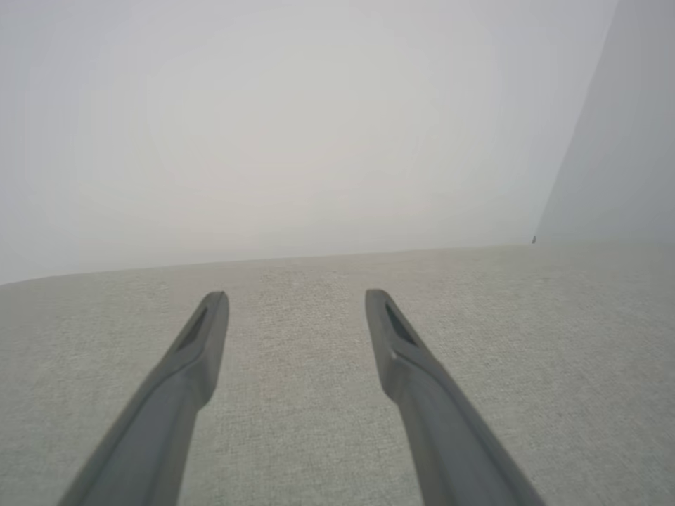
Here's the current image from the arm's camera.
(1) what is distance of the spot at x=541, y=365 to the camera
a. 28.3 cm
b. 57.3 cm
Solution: a
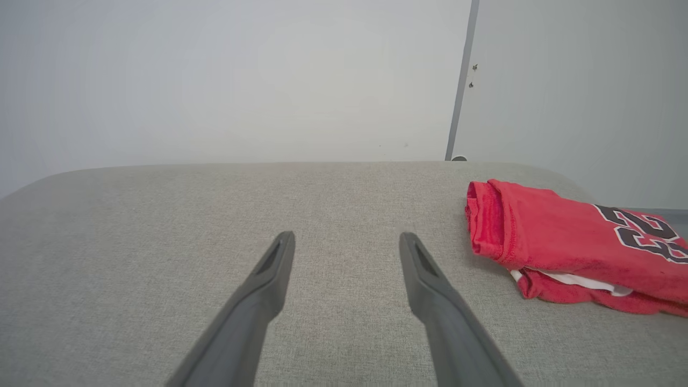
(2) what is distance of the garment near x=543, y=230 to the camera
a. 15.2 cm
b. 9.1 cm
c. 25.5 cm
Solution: c
